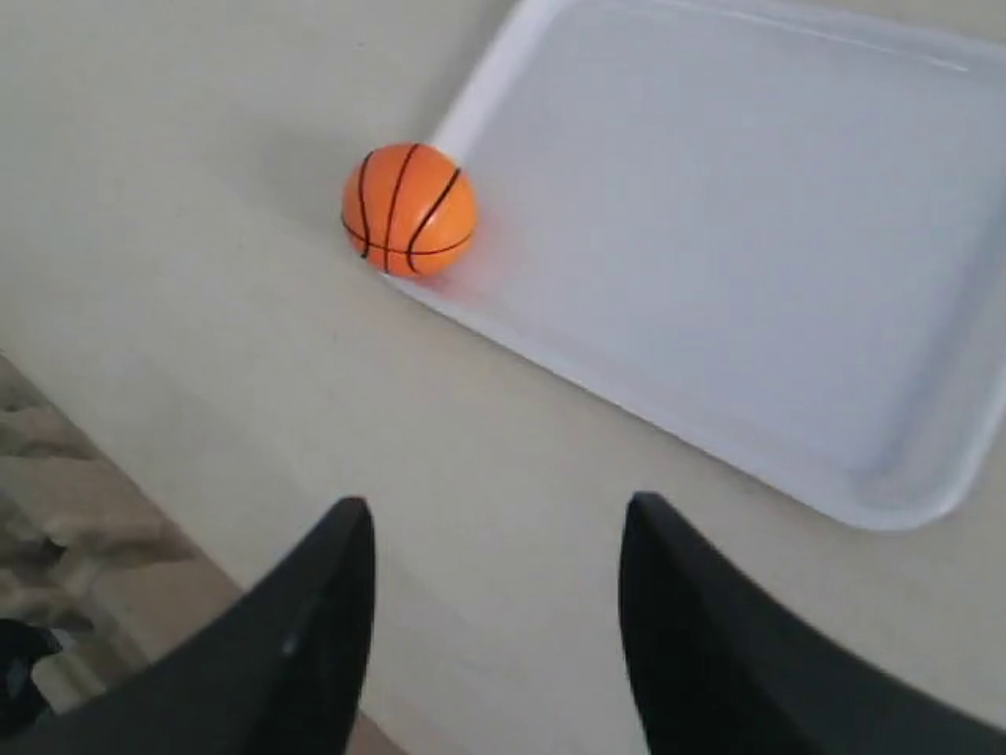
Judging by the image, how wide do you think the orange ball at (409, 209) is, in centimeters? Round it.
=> About 6 cm
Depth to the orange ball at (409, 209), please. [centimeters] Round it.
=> About 32 cm
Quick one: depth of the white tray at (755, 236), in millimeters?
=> About 326 mm
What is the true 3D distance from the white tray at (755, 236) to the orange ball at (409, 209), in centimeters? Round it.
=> About 14 cm
